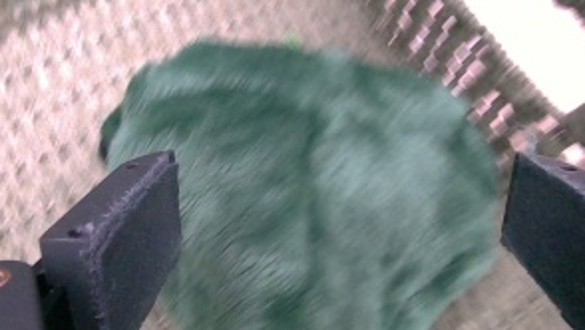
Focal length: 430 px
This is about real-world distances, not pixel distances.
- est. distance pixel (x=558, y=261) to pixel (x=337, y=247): 3 inches.
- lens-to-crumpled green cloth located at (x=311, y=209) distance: 6 inches.
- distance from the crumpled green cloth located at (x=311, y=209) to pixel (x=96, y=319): 3 inches.
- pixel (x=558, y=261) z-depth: 3 inches.
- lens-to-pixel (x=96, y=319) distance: 3 inches.
